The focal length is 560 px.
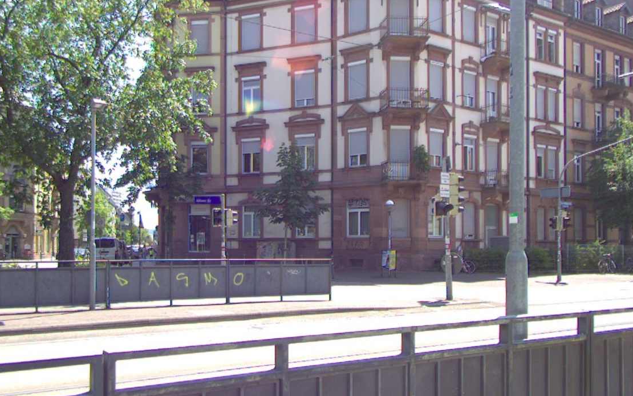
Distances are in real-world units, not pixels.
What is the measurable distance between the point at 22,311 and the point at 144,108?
7985mm

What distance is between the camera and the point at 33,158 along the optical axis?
19.2 m

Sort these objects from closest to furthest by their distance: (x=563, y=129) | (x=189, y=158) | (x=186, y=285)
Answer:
(x=186, y=285) < (x=189, y=158) < (x=563, y=129)

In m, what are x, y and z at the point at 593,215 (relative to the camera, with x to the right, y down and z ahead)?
(19.23, 1.33, 42.69)

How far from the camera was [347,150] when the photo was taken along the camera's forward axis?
32.2 meters

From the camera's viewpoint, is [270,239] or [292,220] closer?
[292,220]

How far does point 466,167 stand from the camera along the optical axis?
112 ft

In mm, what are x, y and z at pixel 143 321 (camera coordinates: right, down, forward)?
(-3070, 2104, 9580)

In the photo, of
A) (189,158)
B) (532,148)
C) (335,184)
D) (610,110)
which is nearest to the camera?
(335,184)

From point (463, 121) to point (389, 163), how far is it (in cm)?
579

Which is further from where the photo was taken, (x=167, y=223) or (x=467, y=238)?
(x=467, y=238)

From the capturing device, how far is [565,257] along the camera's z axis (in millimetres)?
32721

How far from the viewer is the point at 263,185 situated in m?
28.3

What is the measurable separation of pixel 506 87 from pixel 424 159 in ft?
89.9

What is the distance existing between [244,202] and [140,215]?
7.35 metres

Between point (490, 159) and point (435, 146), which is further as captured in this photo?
point (490, 159)

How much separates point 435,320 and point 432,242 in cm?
2150

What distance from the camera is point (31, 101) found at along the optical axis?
18.4 meters

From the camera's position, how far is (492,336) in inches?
363

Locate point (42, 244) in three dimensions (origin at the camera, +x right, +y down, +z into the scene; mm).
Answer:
(-35177, 5612, 68000)

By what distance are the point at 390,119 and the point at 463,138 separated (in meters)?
5.50

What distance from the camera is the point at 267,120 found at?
33.6 m

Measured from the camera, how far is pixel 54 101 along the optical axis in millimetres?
17834
